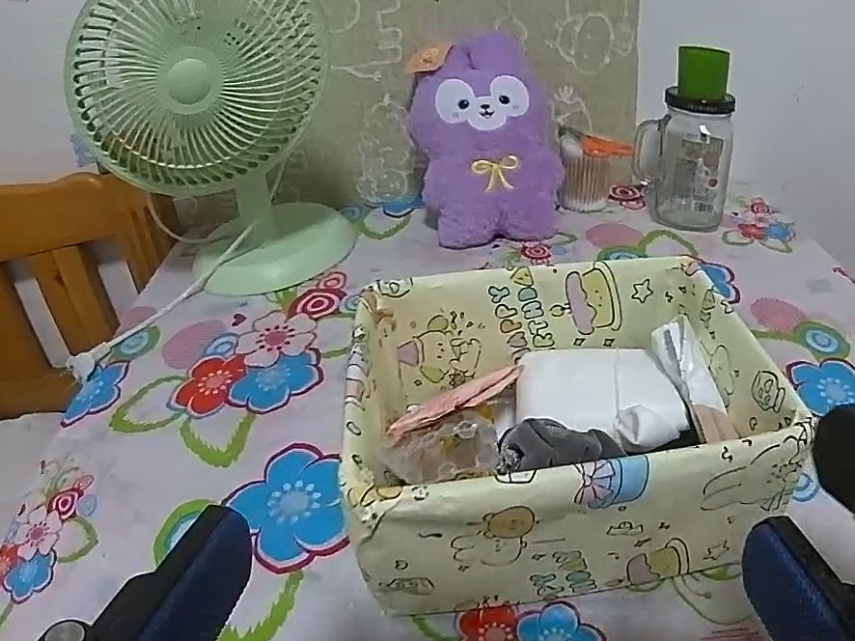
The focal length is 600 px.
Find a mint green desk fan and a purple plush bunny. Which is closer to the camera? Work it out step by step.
Mint green desk fan: pixel (199, 52), depth: about 35.0 cm
Purple plush bunny: pixel (478, 126), depth: about 52.9 cm
Compare the depths: 35.0 < 52.9
Closer: mint green desk fan
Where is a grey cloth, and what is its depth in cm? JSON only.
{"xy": [537, 444], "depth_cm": 24.2}
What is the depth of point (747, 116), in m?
0.65
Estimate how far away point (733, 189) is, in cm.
67.4
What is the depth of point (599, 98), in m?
0.63
